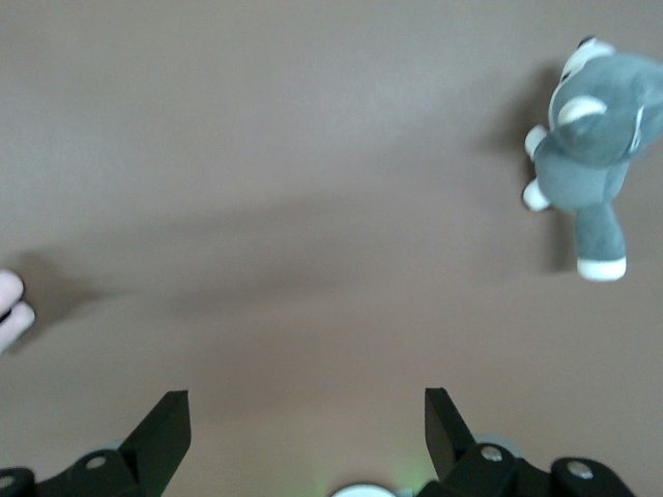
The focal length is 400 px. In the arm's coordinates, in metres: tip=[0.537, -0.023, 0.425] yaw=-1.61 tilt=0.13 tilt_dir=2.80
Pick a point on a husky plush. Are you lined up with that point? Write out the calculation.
Husky plush: pixel (606, 103)
Where the gripper would land: (334, 222)
Error right in the picture: about 0.277 m
Error up in the picture: about 0.144 m
Picture right, in the arm's axes = (cos(yaw), sin(yaw)) = (cos(-1.61), sin(-1.61)) = (-0.039, -0.999)
Picture up, in the arm's axes = (-sin(yaw), cos(yaw)) = (0.999, -0.039)
Move = error right * picture right + error up * picture up = 0.277 * (-0.039, -0.999) + 0.144 * (0.999, -0.039) = (0.133, -0.282) m
New position = tip + move = (0.537, -0.023) + (0.133, -0.282) = (0.670, -0.305) m
Length of the move = sqrt(0.133^2 + (-0.282)^2) = 0.312 m
Lined up (within 0.02 m)? 0.312 >= 0.02, so no
